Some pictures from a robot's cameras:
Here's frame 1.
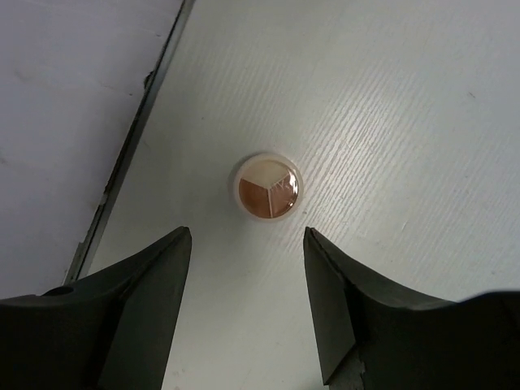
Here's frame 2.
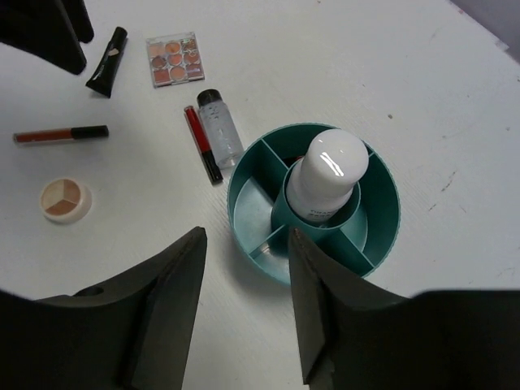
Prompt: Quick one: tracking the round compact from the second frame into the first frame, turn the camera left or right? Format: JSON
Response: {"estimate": "right"}

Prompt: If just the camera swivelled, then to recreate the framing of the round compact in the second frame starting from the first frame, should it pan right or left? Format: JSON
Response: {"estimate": "right"}

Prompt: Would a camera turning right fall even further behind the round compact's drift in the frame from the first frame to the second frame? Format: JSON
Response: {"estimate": "yes"}

